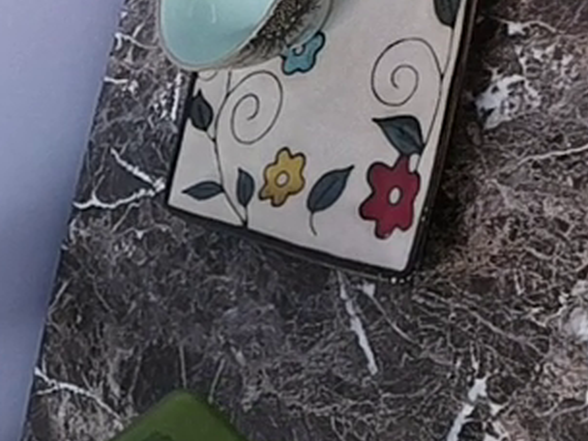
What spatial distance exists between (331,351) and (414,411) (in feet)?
0.196

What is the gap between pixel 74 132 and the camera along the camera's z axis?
61.8 centimetres

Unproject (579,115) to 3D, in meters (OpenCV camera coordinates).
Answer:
(0.122, -0.046, 0.266)

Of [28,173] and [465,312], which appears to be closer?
[465,312]

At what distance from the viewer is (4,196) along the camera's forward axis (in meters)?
0.579

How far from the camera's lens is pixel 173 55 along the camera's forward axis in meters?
0.366

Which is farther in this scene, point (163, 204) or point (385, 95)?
point (163, 204)

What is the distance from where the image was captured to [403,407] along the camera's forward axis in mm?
298

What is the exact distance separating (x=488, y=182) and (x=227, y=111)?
19.1cm

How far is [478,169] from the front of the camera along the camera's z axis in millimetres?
297

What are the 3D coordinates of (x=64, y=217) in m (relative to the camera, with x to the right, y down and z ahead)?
(-0.224, -0.005, 0.623)

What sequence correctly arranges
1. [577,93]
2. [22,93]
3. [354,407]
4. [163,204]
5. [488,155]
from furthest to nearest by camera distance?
[22,93], [163,204], [354,407], [488,155], [577,93]

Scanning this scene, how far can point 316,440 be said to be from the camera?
1.080ft

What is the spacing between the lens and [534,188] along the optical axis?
0.275 meters

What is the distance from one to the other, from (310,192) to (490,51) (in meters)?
0.120

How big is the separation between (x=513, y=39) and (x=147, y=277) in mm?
298

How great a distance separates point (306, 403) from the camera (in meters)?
0.340

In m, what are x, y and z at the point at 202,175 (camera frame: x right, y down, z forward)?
(-0.059, -0.029, 0.424)

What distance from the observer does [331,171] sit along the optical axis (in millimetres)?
348

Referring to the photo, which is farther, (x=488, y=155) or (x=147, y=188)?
(x=147, y=188)

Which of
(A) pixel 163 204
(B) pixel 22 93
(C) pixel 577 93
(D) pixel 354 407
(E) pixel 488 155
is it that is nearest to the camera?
(C) pixel 577 93

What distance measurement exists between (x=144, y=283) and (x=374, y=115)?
0.738 ft

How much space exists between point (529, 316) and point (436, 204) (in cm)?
7.2
